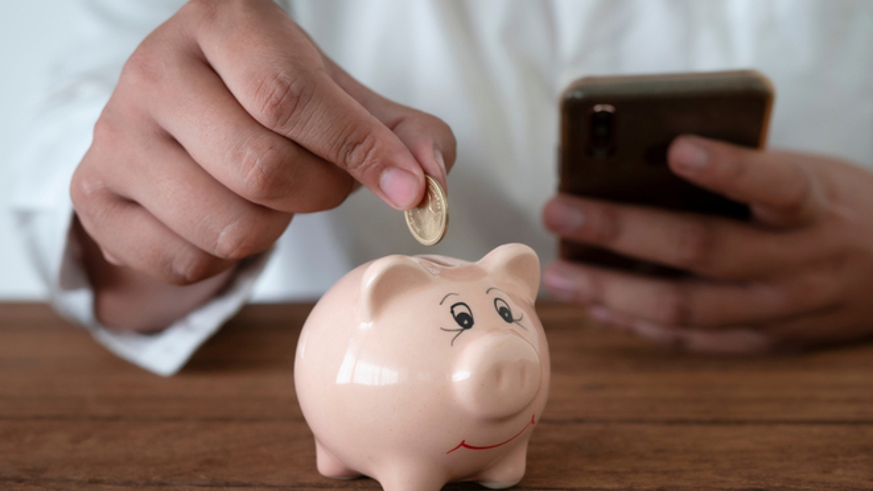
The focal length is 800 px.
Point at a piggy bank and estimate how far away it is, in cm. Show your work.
Position in the image: (425, 371)
Edge pixels: (317, 456), (536, 289)
Size in the image = √((536 - 317)² + (456 - 289)²) = 275 px
Physical size ≈ 7.6 cm
Depth = focal length × physical size / size in the image = 800 × 7.6 / 275 = 22.1 cm
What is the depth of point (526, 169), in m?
0.459
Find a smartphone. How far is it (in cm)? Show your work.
Position in the image: (643, 136)
Edge pixels: (561, 192), (768, 81)
Size in the image = √((768 - 561)² + (192 - 81)²) = 235 px
Physical size ≈ 9.2 cm
Depth = focal length × physical size / size in the image = 800 × 9.2 / 235 = 31.3 cm
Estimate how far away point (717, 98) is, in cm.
30.6
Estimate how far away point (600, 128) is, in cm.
31.3
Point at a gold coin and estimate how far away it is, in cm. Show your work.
Position in the image: (429, 215)
Edge pixels: (424, 243), (435, 180)
Size in the image = √((435 - 424)² + (243 - 180)²) = 64 px
Physical size ≈ 1.9 cm
Depth = focal length × physical size / size in the image = 800 × 1.9 / 64 = 23.8 cm
